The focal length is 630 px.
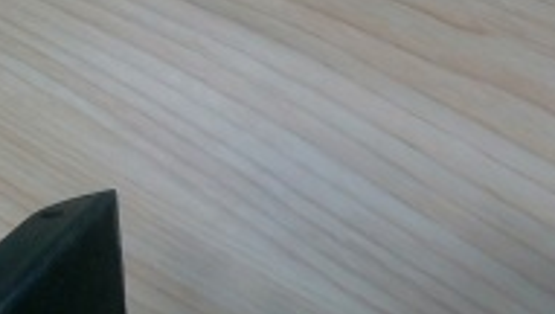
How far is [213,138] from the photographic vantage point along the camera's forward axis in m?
0.156

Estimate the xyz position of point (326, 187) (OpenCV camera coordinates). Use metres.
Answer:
(0.012, 0.007, 0.146)

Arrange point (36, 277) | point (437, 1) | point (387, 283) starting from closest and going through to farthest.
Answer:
point (36, 277) < point (387, 283) < point (437, 1)

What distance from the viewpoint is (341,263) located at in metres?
0.135

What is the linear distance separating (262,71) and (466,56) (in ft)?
0.176

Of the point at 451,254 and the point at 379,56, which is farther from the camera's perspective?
the point at 379,56

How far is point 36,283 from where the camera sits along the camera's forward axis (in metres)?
0.069

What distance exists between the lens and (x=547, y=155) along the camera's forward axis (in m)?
0.148

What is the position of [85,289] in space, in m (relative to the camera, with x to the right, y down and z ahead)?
(-0.024, 0.017, 0.080)

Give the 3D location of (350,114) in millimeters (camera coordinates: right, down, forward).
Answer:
(18, -10, 158)

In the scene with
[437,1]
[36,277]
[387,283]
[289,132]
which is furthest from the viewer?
[437,1]

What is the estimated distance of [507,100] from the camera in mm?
158

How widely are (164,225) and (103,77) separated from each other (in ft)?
0.160

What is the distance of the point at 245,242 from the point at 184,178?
2.3cm

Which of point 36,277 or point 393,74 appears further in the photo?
point 393,74

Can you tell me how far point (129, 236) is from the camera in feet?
0.465

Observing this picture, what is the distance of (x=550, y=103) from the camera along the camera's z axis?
0.513ft

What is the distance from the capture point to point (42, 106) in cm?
16.4

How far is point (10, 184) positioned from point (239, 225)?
2.20 inches

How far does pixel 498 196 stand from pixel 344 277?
0.041 m

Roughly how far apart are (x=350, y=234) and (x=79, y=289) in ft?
0.237

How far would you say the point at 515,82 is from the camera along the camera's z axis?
6.33 inches
